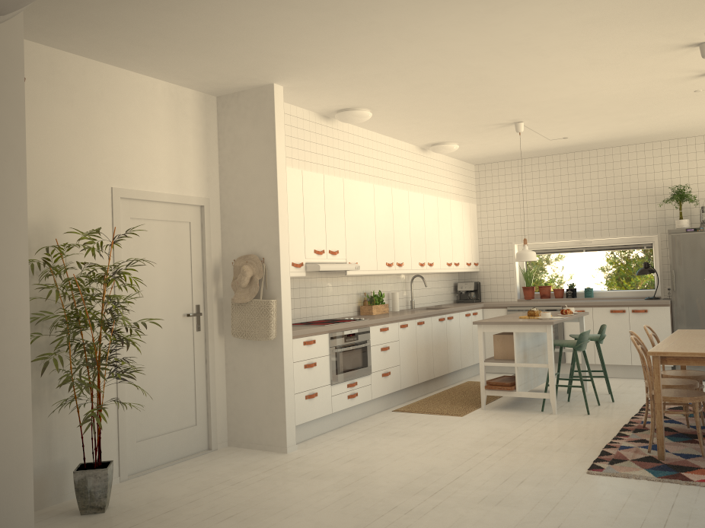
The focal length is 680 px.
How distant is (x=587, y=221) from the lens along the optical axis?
886 centimetres

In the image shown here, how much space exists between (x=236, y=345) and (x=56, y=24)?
271cm

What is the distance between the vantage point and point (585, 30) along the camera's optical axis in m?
4.40

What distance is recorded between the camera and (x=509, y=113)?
6.64 m

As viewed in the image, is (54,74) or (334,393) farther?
(334,393)

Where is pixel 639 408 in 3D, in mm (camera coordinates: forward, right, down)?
(6355, 2703, 1363)

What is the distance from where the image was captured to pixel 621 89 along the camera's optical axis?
232 inches

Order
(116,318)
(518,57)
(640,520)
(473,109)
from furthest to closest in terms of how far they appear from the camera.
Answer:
(473,109) > (518,57) > (116,318) > (640,520)

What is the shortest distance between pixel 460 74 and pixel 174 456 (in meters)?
3.67

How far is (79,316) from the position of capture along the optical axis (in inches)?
154

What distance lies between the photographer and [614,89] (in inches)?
232

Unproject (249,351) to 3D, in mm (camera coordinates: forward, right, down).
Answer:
(5447, -830, 707)

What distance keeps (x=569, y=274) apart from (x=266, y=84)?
216 inches

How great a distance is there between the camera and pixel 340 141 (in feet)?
21.8

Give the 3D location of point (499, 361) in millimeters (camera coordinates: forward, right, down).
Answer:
(6552, 1421, 941)

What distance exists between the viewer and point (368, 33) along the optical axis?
432 cm

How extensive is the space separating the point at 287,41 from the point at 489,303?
5.45 metres

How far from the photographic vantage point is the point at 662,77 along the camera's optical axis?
5.59m

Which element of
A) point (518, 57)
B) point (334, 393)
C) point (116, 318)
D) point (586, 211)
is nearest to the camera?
point (116, 318)

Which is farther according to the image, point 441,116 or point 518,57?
point 441,116

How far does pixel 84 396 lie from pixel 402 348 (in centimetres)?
364

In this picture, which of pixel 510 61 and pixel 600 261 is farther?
pixel 600 261

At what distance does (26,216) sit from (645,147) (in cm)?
794
